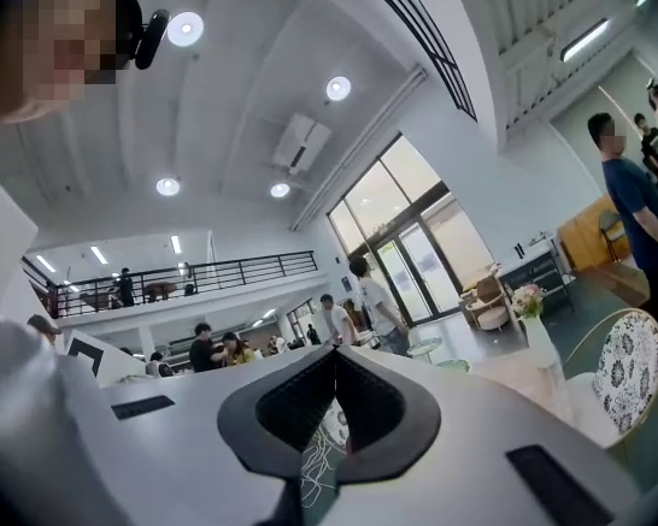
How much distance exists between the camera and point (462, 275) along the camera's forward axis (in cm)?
338.6

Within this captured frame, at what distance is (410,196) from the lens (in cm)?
403.1

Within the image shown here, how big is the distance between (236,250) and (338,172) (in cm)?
369.8

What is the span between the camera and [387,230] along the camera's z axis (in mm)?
4572

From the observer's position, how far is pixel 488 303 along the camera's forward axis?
1.906 meters

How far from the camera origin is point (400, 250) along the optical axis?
4420mm

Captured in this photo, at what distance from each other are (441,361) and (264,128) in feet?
19.807

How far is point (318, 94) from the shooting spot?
3355mm

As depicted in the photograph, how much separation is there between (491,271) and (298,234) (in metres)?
5.765

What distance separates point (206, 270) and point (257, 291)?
1.521m

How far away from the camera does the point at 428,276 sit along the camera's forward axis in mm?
3957

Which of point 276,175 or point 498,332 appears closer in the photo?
point 498,332

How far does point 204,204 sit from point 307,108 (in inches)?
161.97

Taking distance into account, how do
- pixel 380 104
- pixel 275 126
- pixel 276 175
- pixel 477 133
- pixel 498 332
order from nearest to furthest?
pixel 498 332 → pixel 477 133 → pixel 380 104 → pixel 275 126 → pixel 276 175

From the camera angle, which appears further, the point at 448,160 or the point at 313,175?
the point at 313,175

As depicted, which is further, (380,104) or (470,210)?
(380,104)

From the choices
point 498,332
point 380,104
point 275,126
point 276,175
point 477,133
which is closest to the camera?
point 498,332

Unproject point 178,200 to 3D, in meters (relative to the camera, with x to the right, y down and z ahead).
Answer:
(-4.584, -1.854, 4.540)

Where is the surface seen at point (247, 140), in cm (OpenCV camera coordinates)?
(-215.2, -317.1, 400.4)

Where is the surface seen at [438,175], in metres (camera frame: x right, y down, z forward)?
(2.293, -1.854, 3.249)

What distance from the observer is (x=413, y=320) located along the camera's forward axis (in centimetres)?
435.3

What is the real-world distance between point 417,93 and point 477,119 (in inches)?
76.47

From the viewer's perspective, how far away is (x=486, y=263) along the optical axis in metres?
2.974
